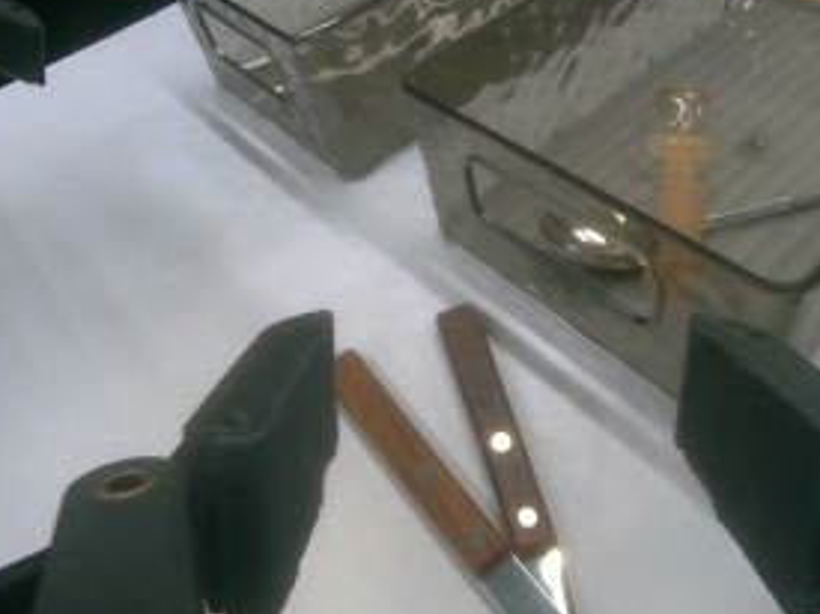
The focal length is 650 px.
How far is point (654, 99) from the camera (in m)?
0.320
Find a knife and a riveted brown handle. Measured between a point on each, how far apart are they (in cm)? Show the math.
Knife: at (532, 529), depth ≈ 19.3 cm
Riveted brown handle: at (466, 529), depth ≈ 19.5 cm
Gap across the image ≈ 2.0 cm
Depth gap = 19.5 - 19.3 = 0.2 cm
Total distance = √(gap across the image² + depth gap²) = √(2.0² + 0.2²) = 2.0 cm
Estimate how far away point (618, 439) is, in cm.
21.8
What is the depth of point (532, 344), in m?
0.246
